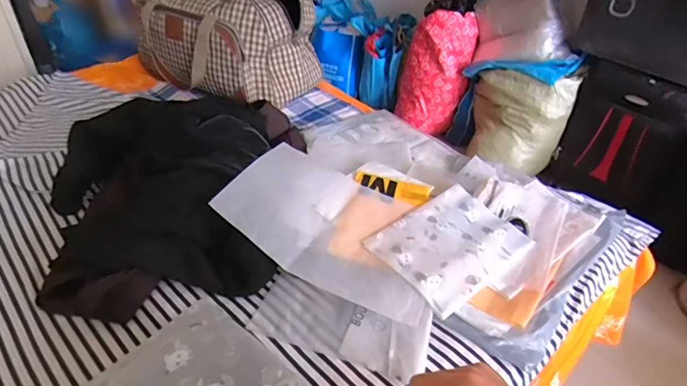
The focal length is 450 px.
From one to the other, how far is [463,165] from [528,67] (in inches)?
27.66

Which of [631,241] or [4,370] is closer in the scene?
[4,370]

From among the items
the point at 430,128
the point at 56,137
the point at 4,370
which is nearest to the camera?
the point at 4,370

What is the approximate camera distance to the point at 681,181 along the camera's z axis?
4.658 ft

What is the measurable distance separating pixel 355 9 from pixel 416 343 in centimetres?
202.1

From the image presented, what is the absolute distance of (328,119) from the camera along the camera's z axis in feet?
4.078

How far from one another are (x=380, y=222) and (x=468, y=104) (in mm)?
1126

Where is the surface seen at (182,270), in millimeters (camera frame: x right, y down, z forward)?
(-281, 136, 790)

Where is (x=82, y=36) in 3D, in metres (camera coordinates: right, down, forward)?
(-1.171, -0.701, 2.031)

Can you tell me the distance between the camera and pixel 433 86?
6.009 feet

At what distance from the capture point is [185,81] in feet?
4.167

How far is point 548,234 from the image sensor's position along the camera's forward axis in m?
0.889

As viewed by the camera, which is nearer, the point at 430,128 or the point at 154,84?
the point at 154,84

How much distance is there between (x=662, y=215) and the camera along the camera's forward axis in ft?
5.105

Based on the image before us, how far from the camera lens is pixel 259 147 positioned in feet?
2.963

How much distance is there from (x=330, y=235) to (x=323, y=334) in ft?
0.601

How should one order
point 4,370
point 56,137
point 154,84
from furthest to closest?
point 154,84 → point 56,137 → point 4,370

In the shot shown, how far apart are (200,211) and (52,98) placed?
0.817 m

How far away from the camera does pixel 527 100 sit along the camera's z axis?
158.9 centimetres

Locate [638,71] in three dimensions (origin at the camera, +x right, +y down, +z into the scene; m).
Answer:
(0.937, -0.387, 1.439)

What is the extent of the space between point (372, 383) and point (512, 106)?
4.149ft

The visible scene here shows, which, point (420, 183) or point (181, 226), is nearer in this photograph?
point (181, 226)

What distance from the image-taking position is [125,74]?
1395 millimetres
